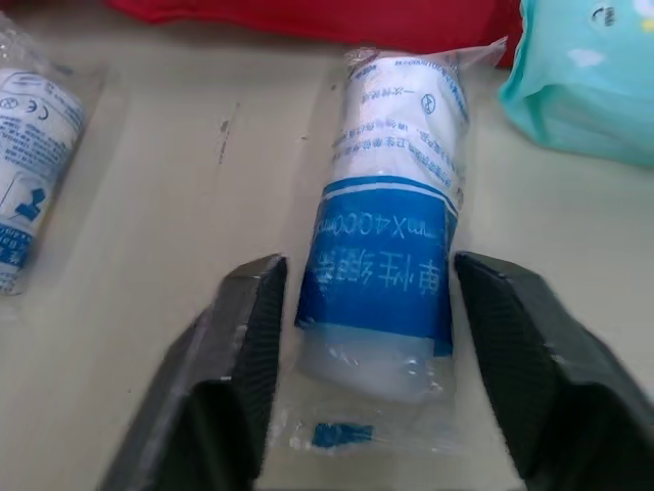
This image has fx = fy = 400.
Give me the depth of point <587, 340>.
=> ~0.064 m
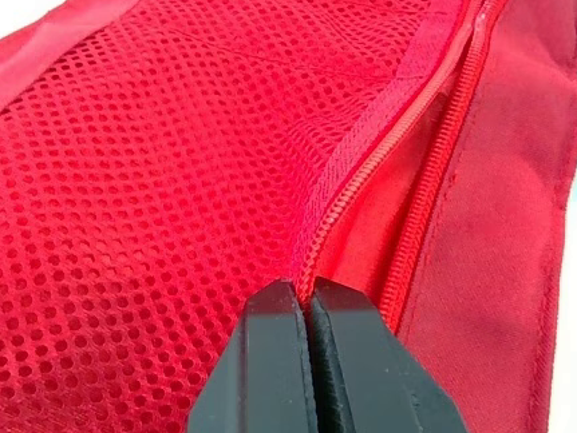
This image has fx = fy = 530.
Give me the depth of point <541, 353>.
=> ~0.120 m
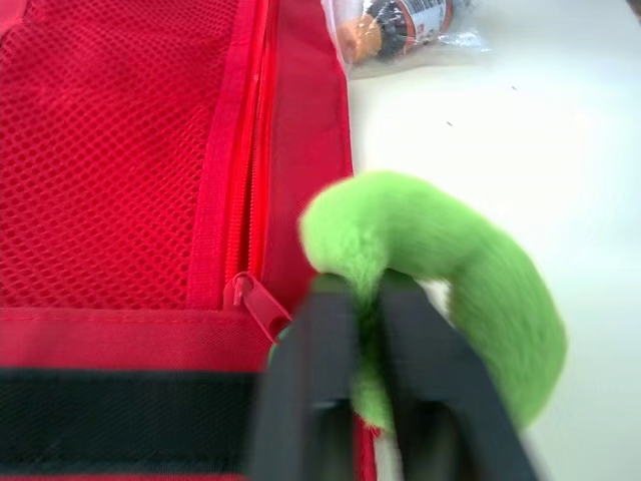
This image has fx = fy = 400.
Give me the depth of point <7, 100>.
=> ~0.155 m
